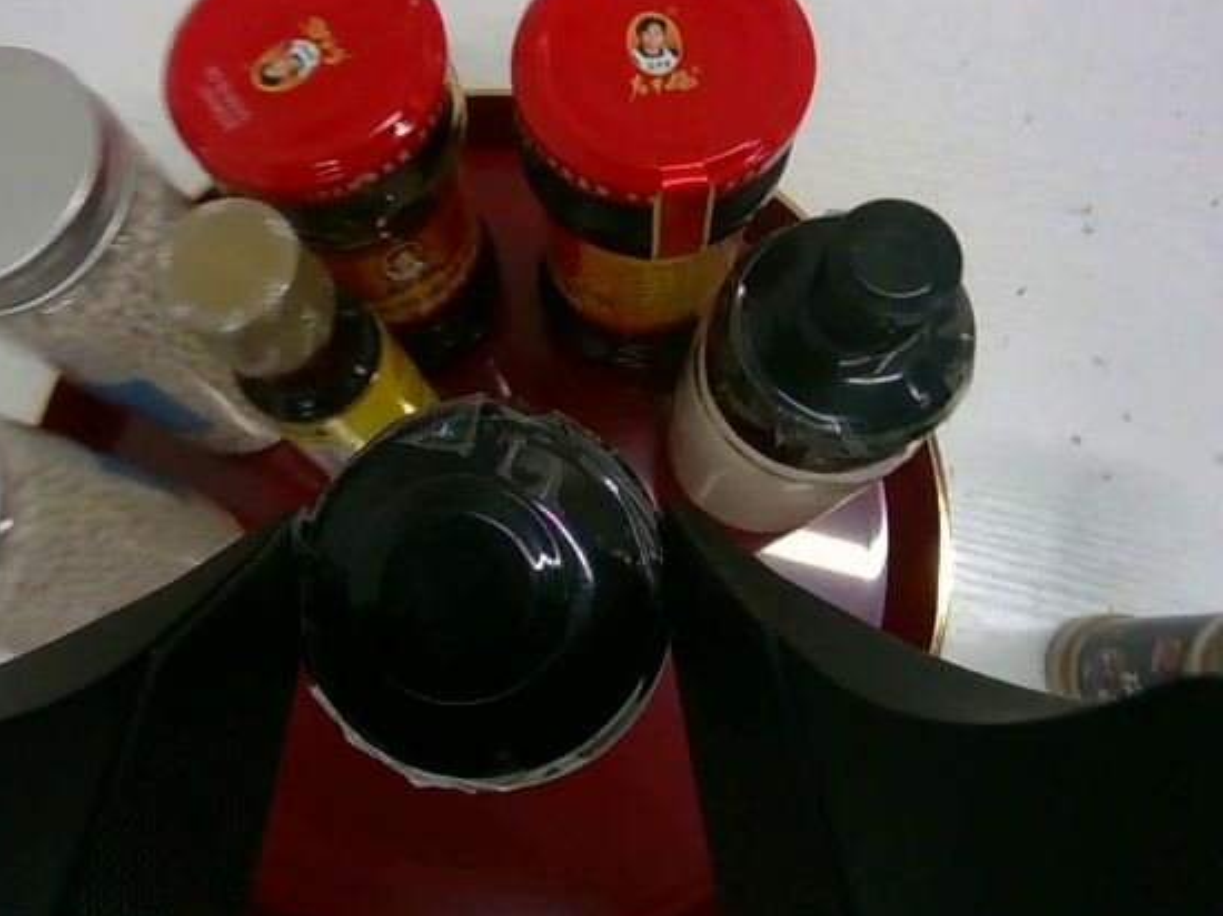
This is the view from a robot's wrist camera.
How much is the width of the short black-capped jar at (490, 632)? 5.3 centimeters
The red tray and the bottle at (321, 365): which one is nearer to the camera? the bottle
